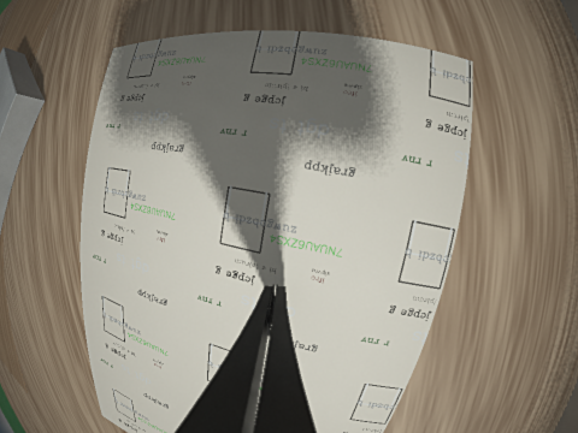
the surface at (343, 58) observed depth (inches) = 4.4
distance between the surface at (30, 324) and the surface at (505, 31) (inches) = 17.0
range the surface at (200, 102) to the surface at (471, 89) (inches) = 5.1
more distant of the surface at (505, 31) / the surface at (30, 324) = surface at (30, 324)
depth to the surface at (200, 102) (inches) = 5.0
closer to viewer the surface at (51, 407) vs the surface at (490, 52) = surface at (490, 52)
